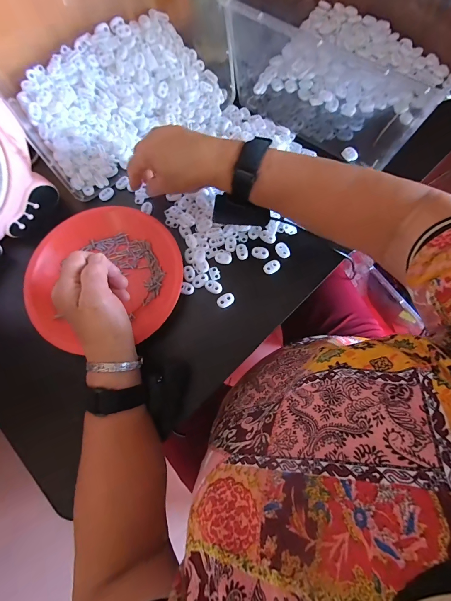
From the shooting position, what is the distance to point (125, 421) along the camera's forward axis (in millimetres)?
294

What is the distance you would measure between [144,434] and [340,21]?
2.242 ft

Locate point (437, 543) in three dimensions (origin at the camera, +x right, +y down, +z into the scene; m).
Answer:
(0.100, 0.114, 0.138)

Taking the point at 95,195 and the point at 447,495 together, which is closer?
the point at 447,495

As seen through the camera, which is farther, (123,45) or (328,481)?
(123,45)

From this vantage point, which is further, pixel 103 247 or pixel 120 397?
pixel 103 247

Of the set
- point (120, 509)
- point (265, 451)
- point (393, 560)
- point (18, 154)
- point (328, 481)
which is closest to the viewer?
point (393, 560)

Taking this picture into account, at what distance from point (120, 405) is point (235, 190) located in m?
0.26

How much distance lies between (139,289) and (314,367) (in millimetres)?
244

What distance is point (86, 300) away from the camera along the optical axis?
265mm

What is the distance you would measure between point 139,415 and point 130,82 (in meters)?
0.46

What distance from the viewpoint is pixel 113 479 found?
0.919ft

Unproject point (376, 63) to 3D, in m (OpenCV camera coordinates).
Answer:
(0.239, -0.376, 0.467)

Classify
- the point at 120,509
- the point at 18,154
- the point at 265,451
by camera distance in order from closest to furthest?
the point at 265,451 → the point at 120,509 → the point at 18,154

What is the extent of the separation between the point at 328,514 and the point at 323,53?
61.4 centimetres

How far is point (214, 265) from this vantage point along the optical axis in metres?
0.40

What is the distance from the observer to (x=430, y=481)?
6.20 inches

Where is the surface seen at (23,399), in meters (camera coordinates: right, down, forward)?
(-0.268, 0.131, 0.389)

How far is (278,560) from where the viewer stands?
0.17 m

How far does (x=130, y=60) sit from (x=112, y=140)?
0.399ft

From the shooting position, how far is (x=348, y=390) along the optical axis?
0.22m

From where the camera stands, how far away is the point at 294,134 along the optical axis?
455 millimetres

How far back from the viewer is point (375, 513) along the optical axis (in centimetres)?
16.6
